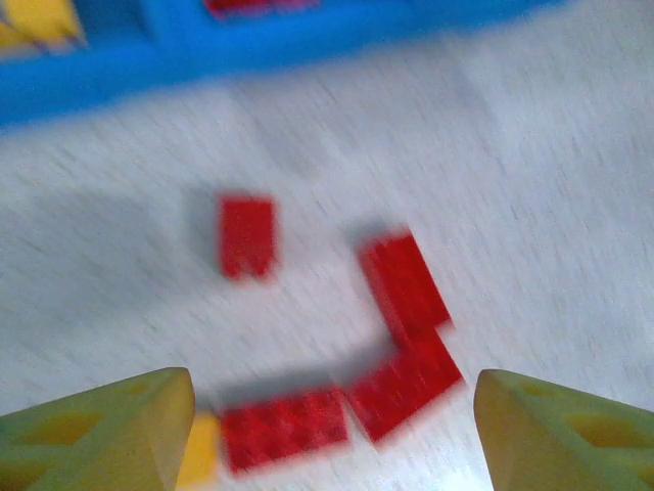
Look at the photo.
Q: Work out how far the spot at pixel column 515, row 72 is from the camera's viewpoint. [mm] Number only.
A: 325
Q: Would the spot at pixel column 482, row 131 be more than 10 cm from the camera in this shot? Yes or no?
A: Yes.
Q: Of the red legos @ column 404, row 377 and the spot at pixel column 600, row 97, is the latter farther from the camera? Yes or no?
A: Yes.
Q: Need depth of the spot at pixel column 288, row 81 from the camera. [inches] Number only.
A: 10.9
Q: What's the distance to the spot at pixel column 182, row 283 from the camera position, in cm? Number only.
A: 22.8
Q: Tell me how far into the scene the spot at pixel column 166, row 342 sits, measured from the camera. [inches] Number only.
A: 8.6
